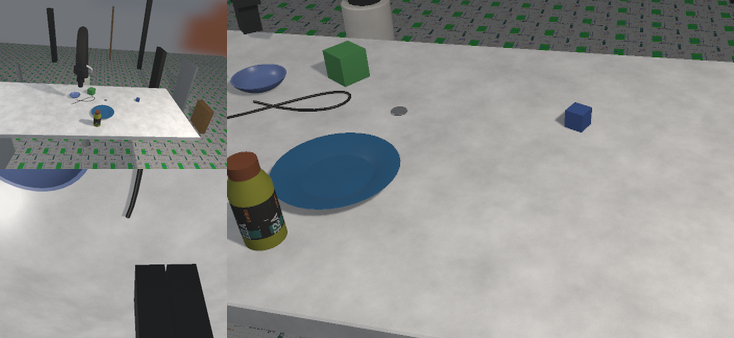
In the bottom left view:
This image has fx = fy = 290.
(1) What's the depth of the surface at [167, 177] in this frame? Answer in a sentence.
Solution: That's 0.213m.
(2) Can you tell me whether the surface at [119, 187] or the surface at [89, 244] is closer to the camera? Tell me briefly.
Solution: The surface at [119, 187], it seems.
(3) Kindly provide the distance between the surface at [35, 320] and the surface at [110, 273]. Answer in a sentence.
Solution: My estimate is 0.150m.
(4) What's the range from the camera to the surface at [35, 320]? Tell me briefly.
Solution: About 0.398m.
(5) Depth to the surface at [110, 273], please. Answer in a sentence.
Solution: It's 0.309m away.
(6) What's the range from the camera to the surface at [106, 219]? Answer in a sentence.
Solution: The depth is 0.248m.
